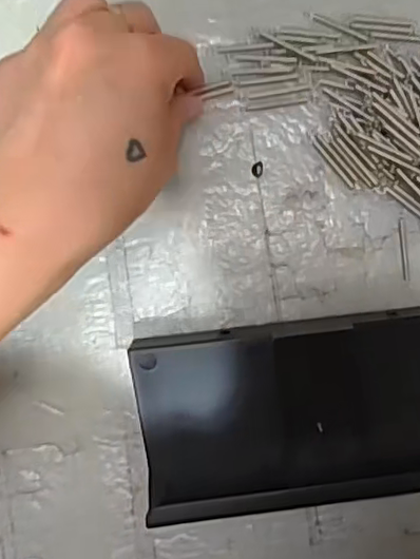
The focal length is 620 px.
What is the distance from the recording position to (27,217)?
221 millimetres

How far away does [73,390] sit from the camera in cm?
31.3

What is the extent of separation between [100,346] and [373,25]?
8.31 inches

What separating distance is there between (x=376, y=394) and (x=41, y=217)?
0.171m

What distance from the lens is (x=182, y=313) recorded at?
1.015 ft

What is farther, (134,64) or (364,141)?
(364,141)

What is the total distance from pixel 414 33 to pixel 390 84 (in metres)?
0.034

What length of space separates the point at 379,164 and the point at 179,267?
0.111 m

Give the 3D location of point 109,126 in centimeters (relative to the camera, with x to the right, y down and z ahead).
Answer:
(-3.6, -5.6, 22.7)

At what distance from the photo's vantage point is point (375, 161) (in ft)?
0.976

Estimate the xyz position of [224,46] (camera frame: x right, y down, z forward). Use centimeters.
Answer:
(0.7, -11.8, 30.5)

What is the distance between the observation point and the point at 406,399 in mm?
291

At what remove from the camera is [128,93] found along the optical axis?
0.228 meters

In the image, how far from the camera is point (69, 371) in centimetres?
31.3

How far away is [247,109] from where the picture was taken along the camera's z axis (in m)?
0.306

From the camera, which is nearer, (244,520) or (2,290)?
(2,290)

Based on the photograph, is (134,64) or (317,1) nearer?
(134,64)

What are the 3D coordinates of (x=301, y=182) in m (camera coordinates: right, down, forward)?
(0.046, -0.049, 0.305)

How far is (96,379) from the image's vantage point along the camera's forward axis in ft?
1.024

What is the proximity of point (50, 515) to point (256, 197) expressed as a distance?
178 millimetres

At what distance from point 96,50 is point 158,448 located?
0.174 m
